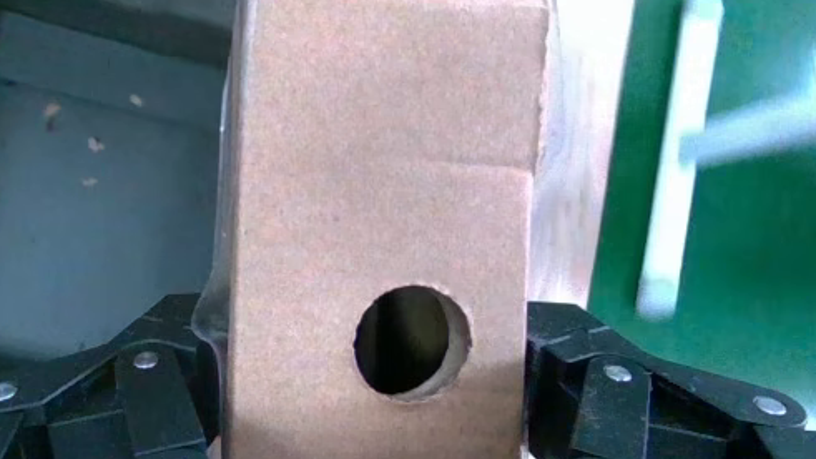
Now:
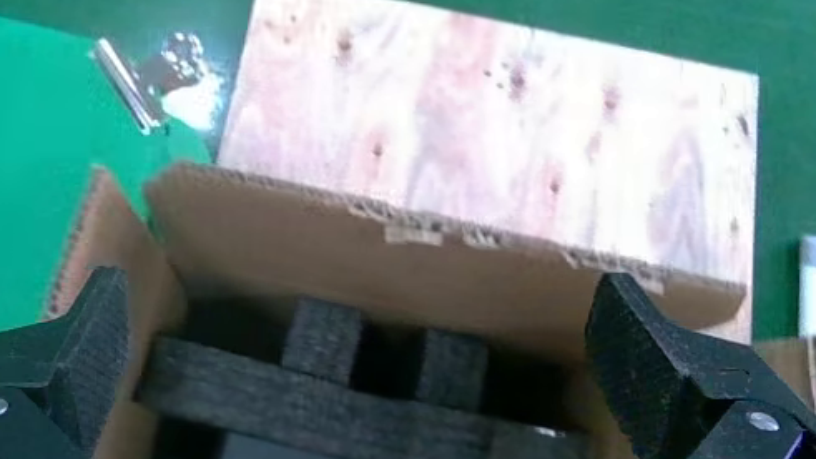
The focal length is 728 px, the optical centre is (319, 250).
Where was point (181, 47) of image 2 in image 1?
out of view
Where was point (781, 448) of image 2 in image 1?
on the gripper
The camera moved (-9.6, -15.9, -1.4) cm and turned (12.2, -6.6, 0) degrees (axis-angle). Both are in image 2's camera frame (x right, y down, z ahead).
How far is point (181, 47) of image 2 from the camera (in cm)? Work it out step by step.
In image 1: out of view, so can't triangulate
Depth by eye ≈ 52.9 cm
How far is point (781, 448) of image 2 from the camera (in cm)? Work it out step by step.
In image 1: it moves with the camera, so can't triangulate
Depth by eye ≈ 9.5 cm
